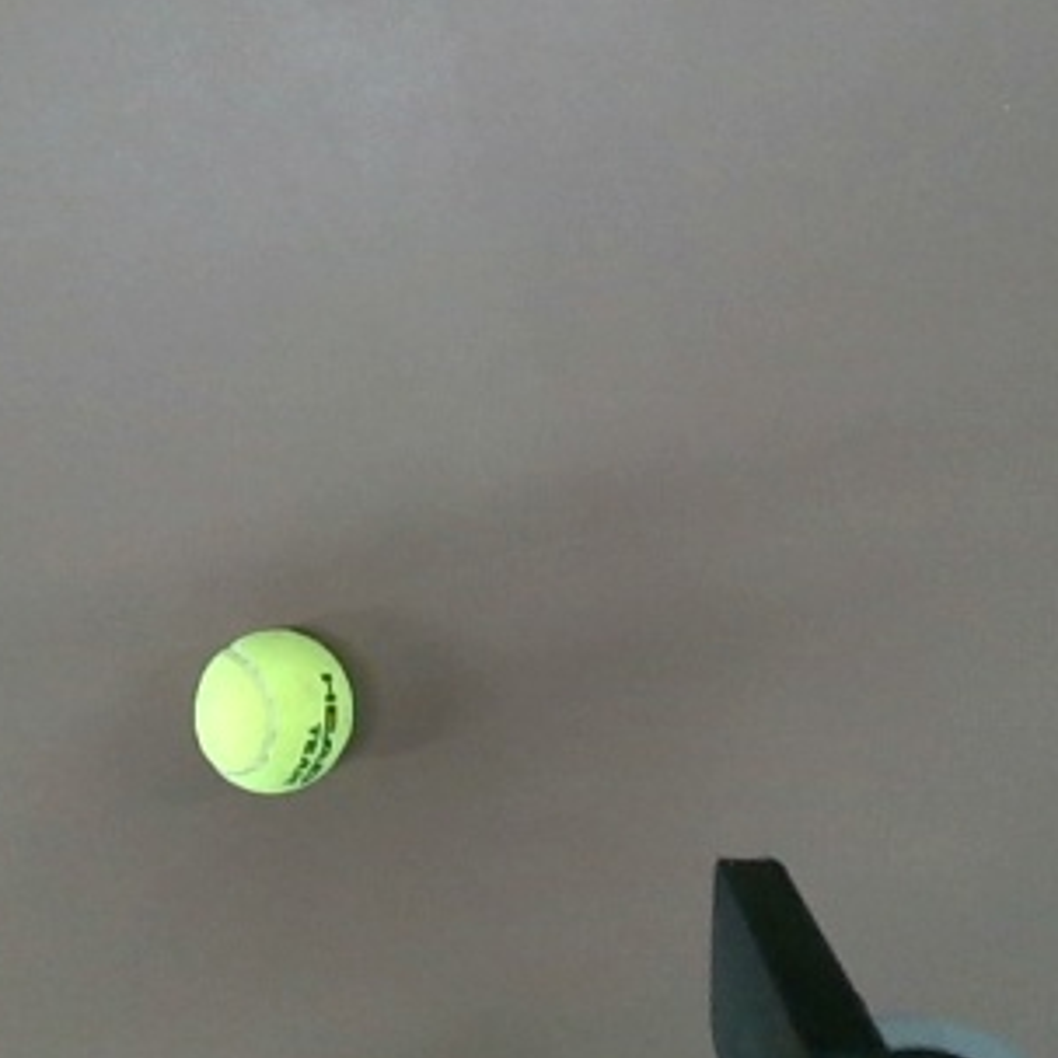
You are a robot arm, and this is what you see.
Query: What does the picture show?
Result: A yellow-green tennis ball with black lettering rests on a plain grey-brown surface, with a dark gripper finger at the lower right.
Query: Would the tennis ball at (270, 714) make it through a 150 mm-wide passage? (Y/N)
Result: Y.
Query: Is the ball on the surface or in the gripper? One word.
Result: Surface
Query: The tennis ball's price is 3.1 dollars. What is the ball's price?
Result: 3.1 dollars
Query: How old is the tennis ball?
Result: Can't tell from the photo.
